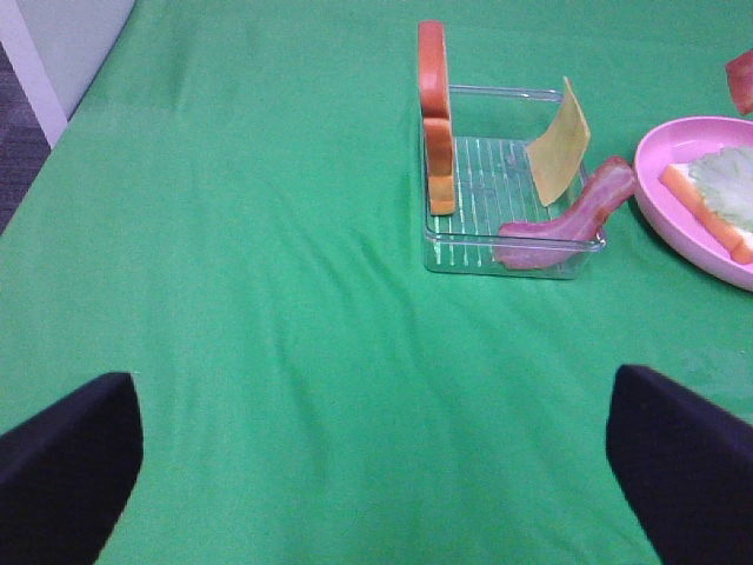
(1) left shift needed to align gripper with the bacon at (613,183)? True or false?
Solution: false
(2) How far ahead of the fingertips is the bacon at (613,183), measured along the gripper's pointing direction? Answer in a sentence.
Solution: Ignoring sideways offset, the bacon at (613,183) is ahead of the fingertips along the gripper's axis by 0.315 m.
